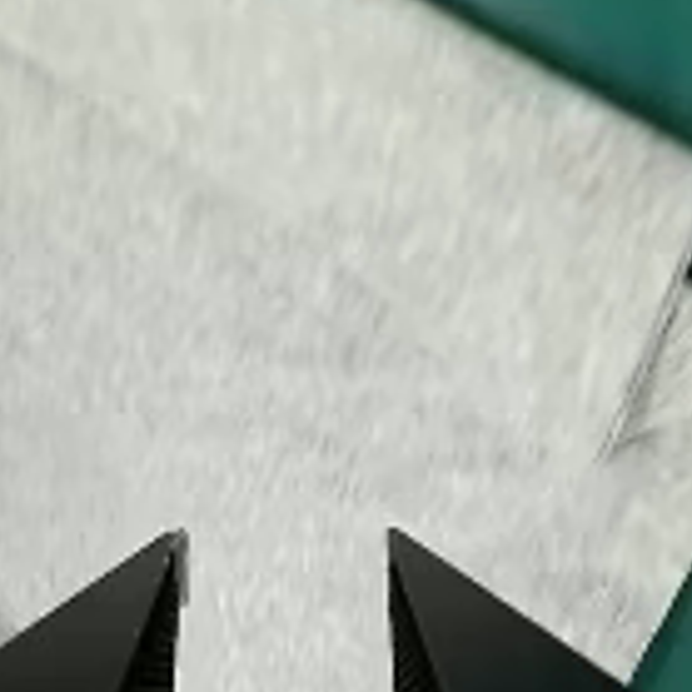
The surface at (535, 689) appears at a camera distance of 11.4 centimeters.
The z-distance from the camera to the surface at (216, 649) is 36.3 centimeters.
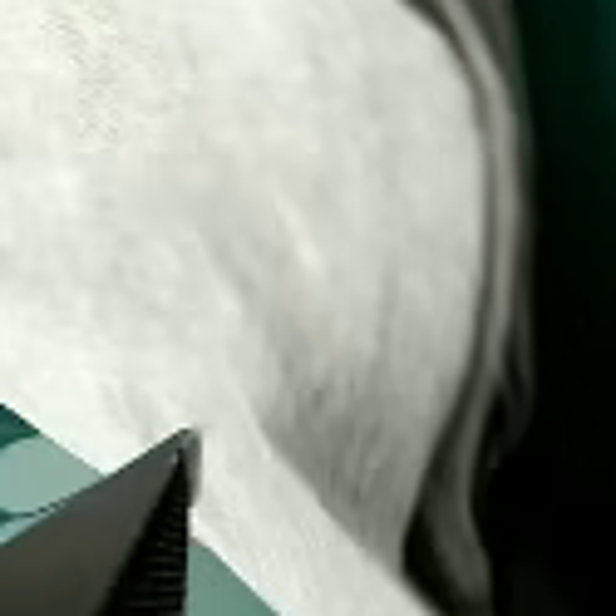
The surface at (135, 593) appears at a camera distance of 13.1 centimeters.
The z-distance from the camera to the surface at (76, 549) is 12.4 centimeters.
